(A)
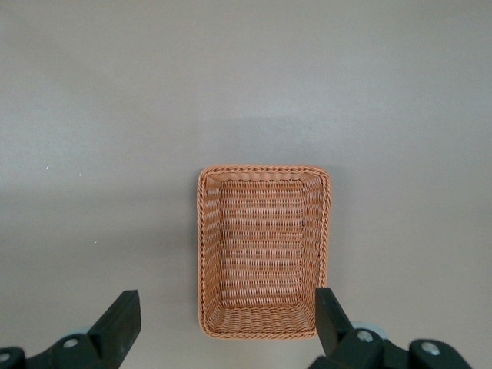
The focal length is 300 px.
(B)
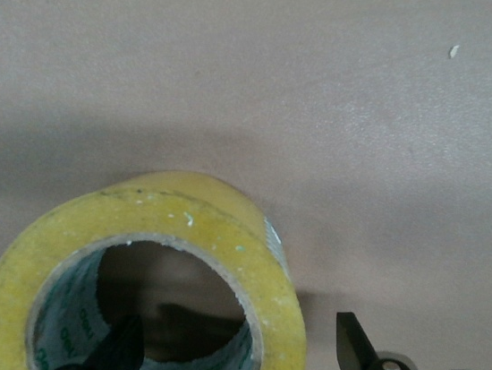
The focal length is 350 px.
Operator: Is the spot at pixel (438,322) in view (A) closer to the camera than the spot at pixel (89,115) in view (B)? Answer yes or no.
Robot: no
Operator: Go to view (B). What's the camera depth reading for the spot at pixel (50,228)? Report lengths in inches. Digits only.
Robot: 4.2
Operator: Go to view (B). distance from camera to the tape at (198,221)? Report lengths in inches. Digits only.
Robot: 4.1
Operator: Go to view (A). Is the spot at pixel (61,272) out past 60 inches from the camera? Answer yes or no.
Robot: no
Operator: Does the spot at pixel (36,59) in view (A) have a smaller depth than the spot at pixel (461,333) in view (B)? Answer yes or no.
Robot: no
